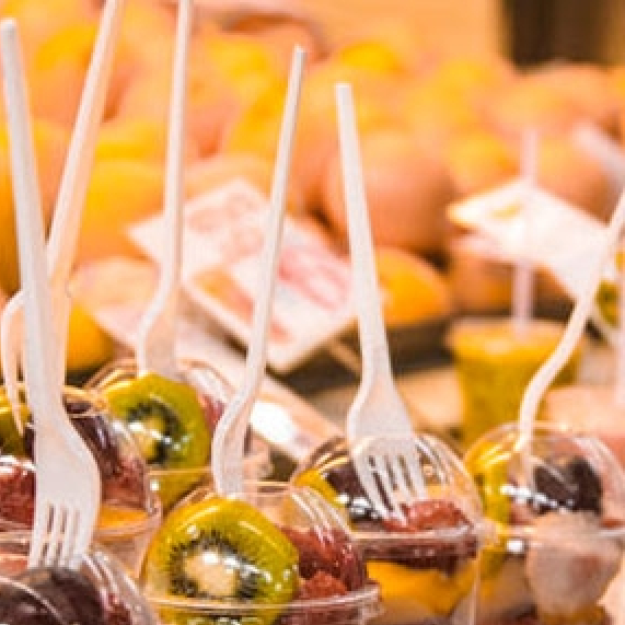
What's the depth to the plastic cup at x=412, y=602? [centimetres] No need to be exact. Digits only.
102
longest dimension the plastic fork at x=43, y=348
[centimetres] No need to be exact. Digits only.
16
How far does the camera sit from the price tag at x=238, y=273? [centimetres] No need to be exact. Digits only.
141
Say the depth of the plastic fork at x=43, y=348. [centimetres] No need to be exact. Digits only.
85
